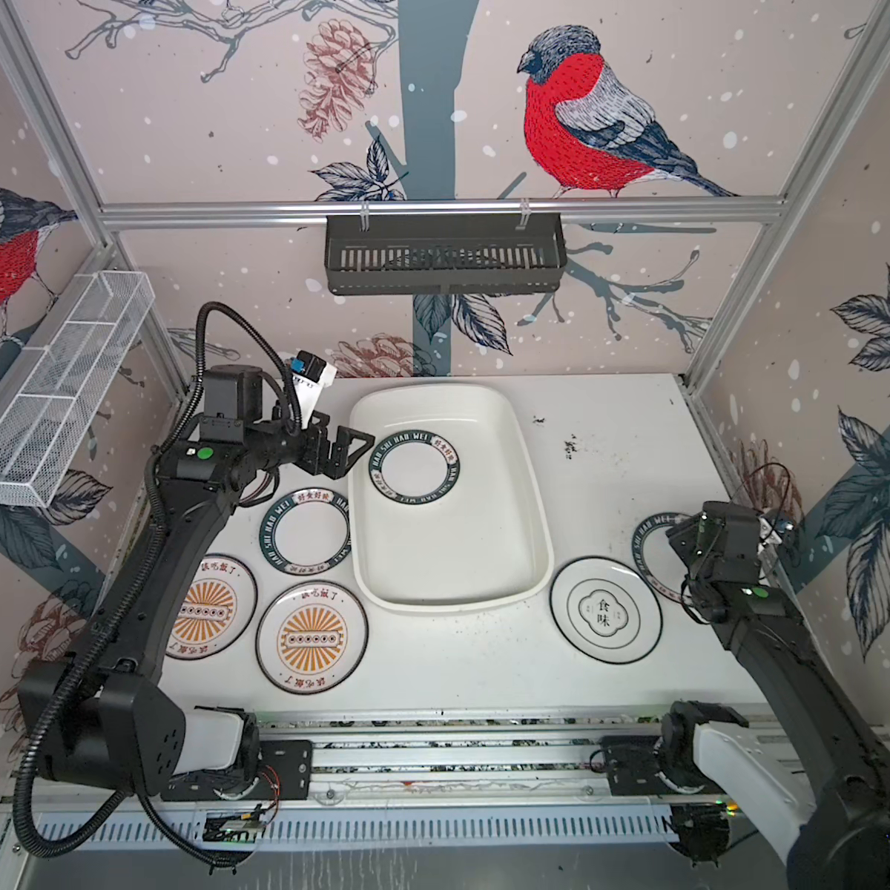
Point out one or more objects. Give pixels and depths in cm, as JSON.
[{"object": "white plate black emblem", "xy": [607, 609], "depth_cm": 88.6}, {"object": "white wire mesh basket", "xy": [36, 437], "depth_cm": 73.8}, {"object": "green rim plate", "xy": [305, 532], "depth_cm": 100.9}]
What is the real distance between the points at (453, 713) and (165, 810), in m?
0.414
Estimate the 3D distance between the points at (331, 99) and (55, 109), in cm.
41.6
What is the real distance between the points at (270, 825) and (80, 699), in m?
0.405
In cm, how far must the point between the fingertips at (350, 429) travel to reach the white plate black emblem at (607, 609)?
51.7
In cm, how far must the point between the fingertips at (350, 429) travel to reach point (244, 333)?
20.2
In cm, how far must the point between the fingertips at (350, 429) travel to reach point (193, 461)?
26.6
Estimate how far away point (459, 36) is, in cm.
78.2
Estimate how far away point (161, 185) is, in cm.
93.3
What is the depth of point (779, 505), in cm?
99.1
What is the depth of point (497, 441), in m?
1.108
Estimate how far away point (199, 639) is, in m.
0.868
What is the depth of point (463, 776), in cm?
74.9
